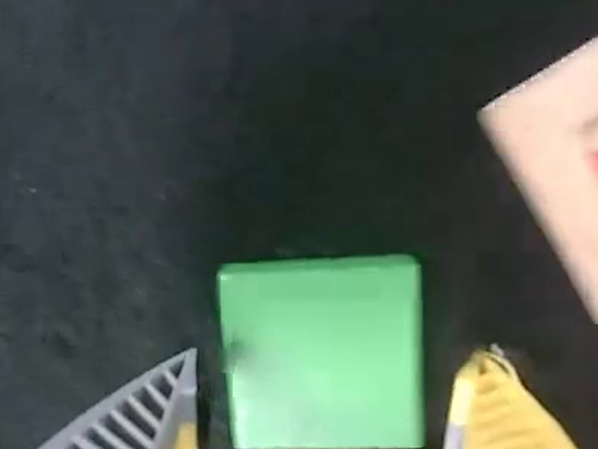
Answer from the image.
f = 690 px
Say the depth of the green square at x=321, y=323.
around 11.9 cm
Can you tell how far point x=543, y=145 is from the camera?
around 11.6 cm
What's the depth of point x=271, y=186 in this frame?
around 12.8 cm
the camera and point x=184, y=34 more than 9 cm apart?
yep
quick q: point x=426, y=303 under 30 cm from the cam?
yep
